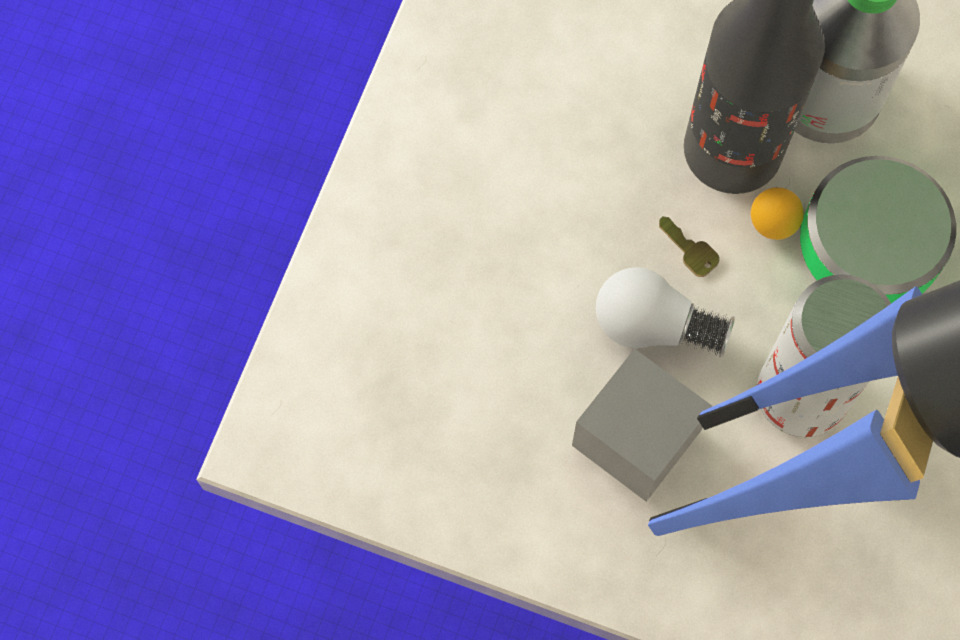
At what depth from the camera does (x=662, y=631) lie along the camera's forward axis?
0.98 m

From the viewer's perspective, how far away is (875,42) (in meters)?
0.96

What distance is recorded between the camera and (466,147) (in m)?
1.07

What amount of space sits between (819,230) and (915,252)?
55 millimetres

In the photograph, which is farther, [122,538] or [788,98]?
[122,538]

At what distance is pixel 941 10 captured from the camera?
1.10 metres

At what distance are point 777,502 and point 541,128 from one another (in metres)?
0.44

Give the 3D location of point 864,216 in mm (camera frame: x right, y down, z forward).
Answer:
(220, -59, 1016)

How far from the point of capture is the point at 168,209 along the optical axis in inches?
77.72

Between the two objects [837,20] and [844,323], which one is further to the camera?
[837,20]

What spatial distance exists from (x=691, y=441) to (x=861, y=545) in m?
0.11

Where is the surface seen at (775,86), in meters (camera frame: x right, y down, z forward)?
(0.153, -0.121, 0.923)

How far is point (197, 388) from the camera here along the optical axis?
1.91 m

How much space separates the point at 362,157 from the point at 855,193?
0.954ft

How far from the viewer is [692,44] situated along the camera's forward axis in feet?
3.57

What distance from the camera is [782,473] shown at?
676 millimetres

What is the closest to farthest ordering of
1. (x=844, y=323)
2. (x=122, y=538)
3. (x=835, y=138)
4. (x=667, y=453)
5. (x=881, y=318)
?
1. (x=881, y=318)
2. (x=844, y=323)
3. (x=667, y=453)
4. (x=835, y=138)
5. (x=122, y=538)
